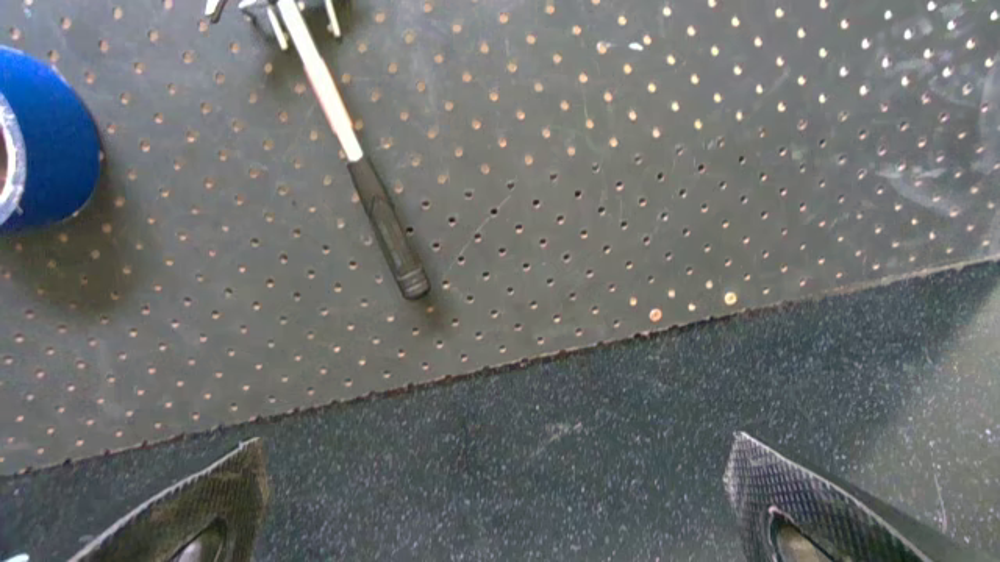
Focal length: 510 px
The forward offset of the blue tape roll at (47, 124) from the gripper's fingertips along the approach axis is 7 inches.
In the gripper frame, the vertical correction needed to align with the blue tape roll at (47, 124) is 1 inch up.
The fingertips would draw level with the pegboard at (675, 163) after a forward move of 9 inches.
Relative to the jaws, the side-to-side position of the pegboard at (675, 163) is 4 inches to the right.
